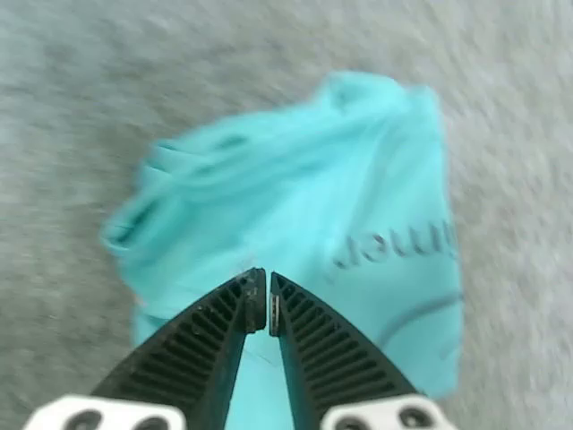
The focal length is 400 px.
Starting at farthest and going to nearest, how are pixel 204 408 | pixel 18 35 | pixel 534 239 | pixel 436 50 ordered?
1. pixel 534 239
2. pixel 436 50
3. pixel 18 35
4. pixel 204 408

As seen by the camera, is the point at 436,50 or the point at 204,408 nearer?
the point at 204,408

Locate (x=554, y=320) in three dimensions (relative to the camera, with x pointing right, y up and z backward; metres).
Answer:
(0.144, -0.058, -0.225)

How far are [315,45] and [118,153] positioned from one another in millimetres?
101

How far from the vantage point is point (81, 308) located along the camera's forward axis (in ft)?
0.62

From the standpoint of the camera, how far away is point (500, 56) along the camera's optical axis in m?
0.20

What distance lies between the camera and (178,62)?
0.583ft

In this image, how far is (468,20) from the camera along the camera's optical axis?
0.19 meters

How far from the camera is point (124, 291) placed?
0.19m

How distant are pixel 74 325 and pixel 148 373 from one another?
0.420ft

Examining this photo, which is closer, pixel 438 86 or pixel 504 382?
pixel 438 86

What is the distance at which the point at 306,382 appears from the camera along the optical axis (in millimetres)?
86

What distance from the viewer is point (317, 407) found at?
0.08 m

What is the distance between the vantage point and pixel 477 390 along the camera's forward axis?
225mm

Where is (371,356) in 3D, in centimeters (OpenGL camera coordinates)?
(1.7, -3.2, -9.3)

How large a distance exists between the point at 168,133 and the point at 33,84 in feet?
0.19

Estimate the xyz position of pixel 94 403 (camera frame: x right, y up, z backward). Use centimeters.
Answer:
(-3.6, -3.3, -7.2)

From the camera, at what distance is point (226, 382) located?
0.10 metres

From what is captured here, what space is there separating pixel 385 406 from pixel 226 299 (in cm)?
5.6

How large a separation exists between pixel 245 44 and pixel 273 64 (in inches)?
0.59

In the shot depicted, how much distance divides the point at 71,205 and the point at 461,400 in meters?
0.22

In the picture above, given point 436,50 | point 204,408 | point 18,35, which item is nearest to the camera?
point 204,408

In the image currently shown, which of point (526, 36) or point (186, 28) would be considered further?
point (526, 36)
